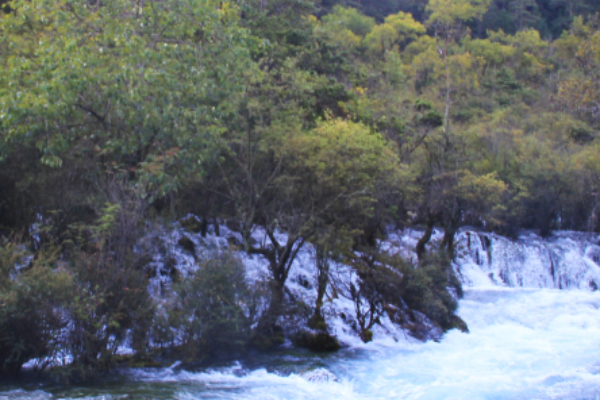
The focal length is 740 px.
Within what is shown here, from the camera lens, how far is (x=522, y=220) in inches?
1197

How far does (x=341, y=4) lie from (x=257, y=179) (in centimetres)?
3930

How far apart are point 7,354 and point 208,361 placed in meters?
3.61

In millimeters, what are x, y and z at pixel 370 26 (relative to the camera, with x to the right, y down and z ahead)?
(4889, -12340, 53004)

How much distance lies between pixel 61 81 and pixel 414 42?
4094 cm

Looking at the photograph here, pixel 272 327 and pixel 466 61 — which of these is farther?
pixel 466 61

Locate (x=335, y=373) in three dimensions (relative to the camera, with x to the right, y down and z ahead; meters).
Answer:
(0.60, 3.09, 13.45)

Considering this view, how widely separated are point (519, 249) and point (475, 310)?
7.19 metres

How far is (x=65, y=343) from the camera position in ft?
38.9

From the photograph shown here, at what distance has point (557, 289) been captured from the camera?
85.1ft

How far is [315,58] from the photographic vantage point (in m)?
24.6

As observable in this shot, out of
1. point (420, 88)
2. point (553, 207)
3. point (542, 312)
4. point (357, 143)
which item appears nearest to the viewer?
point (357, 143)

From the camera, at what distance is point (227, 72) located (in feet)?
53.2

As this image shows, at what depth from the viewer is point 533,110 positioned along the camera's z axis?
44.0 metres

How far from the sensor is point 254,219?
17.2 m

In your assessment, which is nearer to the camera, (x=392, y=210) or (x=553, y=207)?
(x=392, y=210)

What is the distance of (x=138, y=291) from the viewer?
42.6ft

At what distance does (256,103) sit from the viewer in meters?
17.0

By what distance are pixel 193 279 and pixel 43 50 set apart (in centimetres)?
591

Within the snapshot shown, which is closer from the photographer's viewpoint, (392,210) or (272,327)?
(272,327)

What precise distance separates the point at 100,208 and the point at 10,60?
455 cm

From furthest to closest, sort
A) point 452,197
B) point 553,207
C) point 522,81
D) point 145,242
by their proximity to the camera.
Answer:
point 522,81 → point 553,207 → point 452,197 → point 145,242

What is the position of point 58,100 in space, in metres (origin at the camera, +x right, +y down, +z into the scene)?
(-4.95, -2.04, 14.66)
